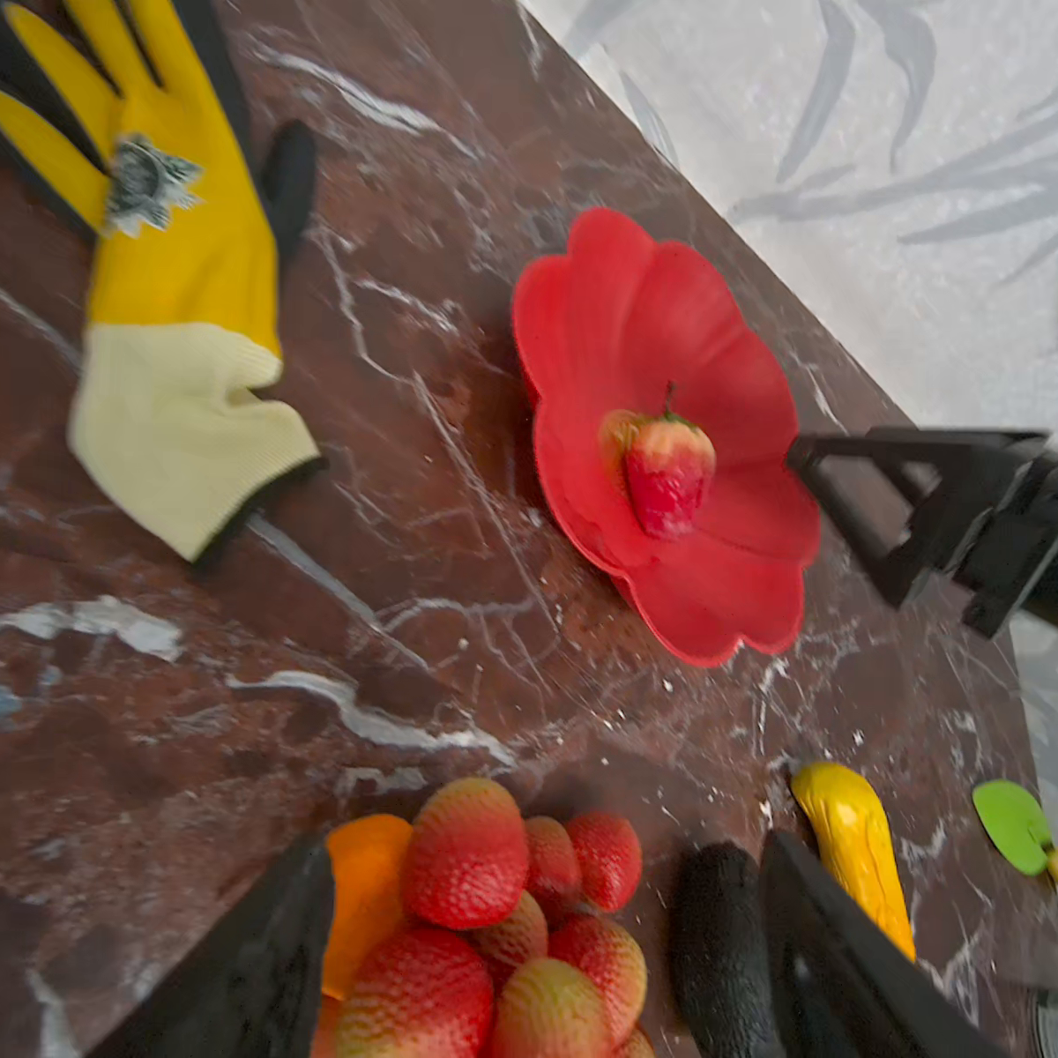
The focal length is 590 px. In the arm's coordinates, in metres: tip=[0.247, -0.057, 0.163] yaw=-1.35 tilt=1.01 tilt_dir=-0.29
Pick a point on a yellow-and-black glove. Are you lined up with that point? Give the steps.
Yellow-and-black glove: pixel (127, 145)
Where the gripper would land if it went straight down: (262, 818)
Gap right in the image ≈ -0.085 m
Gap up in the image ≈ 0.200 m
Image right, in the arm's axes = (cos(yaw), sin(yaw)) = (cos(-1.35), sin(-1.35)) = (0.219, -0.976)
Image up, in the arm's axes = (-sin(yaw), cos(yaw)) = (0.976, 0.219)
Move = gap right * image right + gap up * image up = -0.085 * (0.219, -0.976) + 0.200 * (0.976, 0.219) = (0.177, 0.127) m
Goal = tip + move = (0.247, -0.057) + (0.177, 0.127) = (0.424, 0.070) m
Length of the move = sqrt(0.177^2 + 0.127^2) = 0.218 m
Lined up (within 0.02 m)? 0.218 >= 0.02, so no
